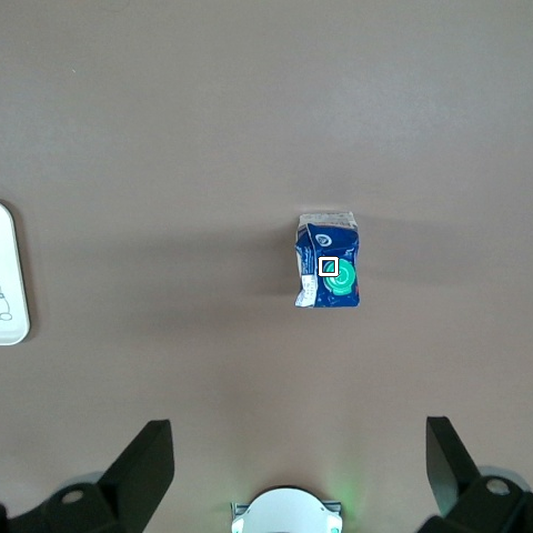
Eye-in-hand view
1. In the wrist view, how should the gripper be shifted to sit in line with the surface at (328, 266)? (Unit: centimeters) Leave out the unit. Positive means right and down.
1.4, -3.1
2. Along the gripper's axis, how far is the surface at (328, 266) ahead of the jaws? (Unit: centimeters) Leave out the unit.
27.2
